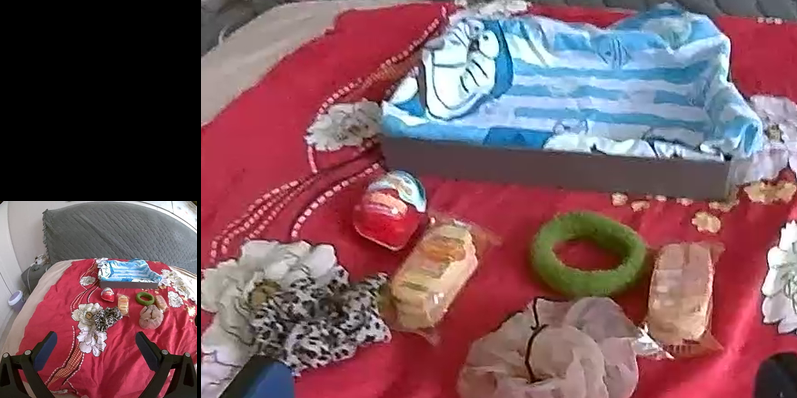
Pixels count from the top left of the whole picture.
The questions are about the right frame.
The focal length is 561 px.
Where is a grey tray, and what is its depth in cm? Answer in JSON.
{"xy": [561, 169], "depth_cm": 45.1}
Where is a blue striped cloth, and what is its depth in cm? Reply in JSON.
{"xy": [580, 89], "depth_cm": 56.8}
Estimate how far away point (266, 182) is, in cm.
48.8
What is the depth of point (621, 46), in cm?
58.8
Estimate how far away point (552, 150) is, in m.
0.439
